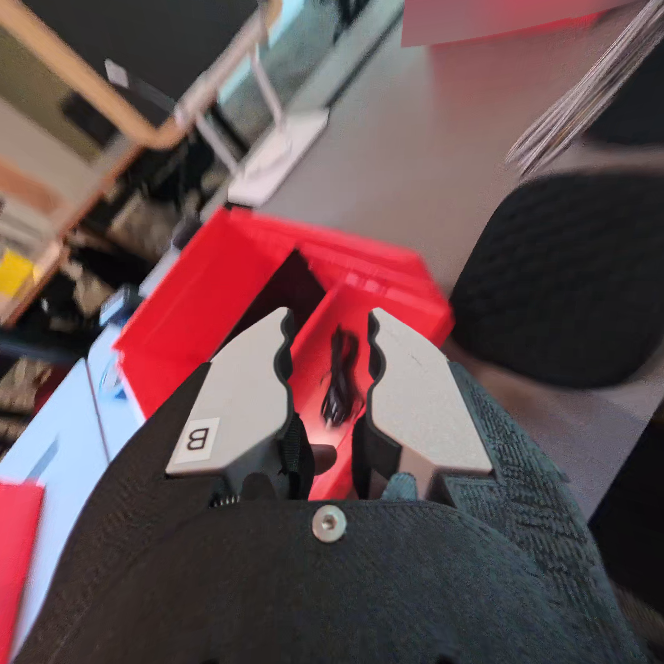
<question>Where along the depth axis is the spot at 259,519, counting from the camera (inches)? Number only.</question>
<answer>2.0</answer>
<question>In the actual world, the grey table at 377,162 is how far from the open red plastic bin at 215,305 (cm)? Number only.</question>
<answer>30.6</answer>
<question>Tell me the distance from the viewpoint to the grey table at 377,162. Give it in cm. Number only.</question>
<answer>40.0</answer>
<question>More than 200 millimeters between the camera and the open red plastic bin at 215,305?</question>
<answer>yes</answer>
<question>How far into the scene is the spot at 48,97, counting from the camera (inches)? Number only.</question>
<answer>161.9</answer>
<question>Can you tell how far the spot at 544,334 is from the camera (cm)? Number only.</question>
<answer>19.1</answer>
